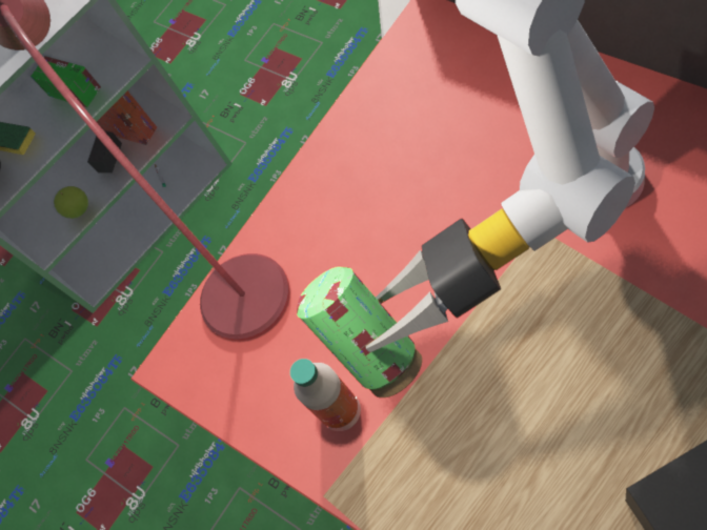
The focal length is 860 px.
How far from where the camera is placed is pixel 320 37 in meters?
2.58

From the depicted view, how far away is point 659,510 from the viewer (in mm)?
900

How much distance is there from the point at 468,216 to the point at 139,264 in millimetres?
1401

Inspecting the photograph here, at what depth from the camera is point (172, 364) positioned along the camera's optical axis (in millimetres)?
1221

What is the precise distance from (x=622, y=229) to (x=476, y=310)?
22.4cm

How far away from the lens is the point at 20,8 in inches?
39.46

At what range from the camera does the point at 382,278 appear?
3.916ft

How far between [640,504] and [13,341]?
75.55 inches

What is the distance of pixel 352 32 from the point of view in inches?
100.62

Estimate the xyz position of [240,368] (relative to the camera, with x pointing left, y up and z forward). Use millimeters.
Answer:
(155, -142, 1190)

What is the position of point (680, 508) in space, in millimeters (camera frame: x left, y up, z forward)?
(-346, -259, 895)

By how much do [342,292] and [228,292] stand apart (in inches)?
15.89

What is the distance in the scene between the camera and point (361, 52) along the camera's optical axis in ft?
8.25

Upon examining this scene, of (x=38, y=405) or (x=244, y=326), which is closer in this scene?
(x=244, y=326)

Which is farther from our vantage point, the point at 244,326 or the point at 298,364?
the point at 244,326

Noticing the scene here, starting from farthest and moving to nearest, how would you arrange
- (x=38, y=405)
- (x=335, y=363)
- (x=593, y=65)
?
(x=38, y=405)
(x=335, y=363)
(x=593, y=65)

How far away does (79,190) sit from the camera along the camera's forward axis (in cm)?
215.4
